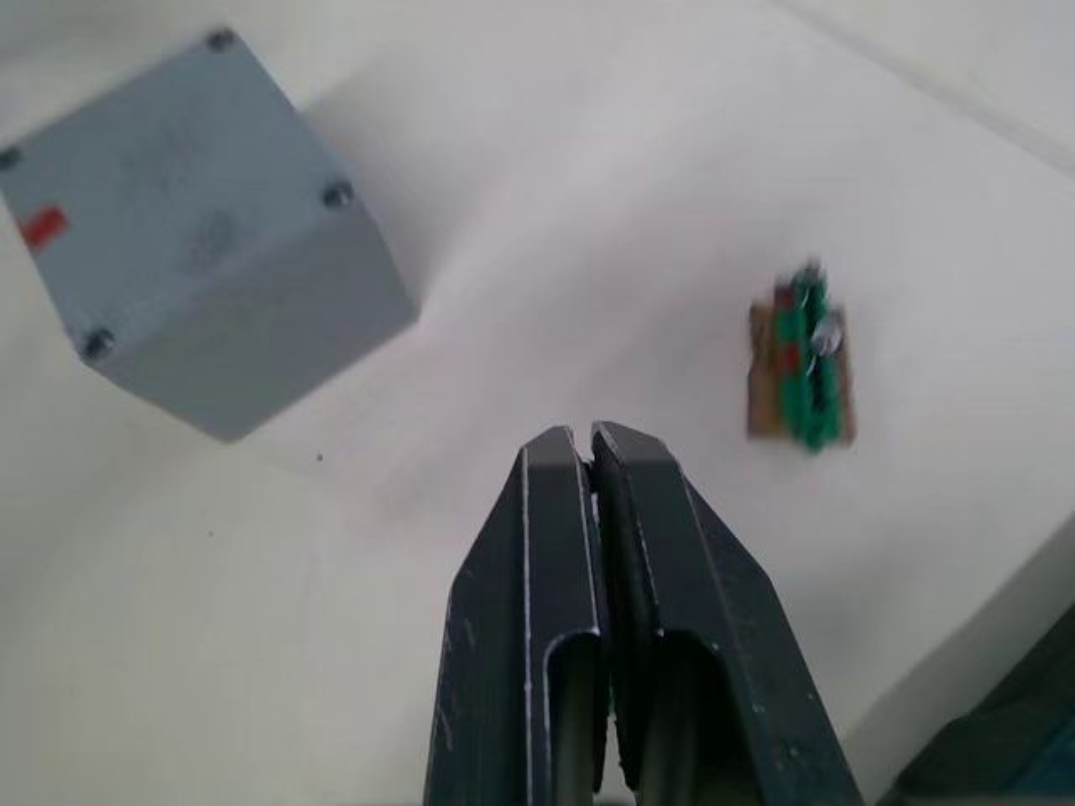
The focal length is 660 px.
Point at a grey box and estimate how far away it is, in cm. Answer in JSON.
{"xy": [210, 252], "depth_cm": 14.3}
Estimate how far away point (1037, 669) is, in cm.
13.6
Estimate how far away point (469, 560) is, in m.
0.07
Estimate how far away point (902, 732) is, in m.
0.14
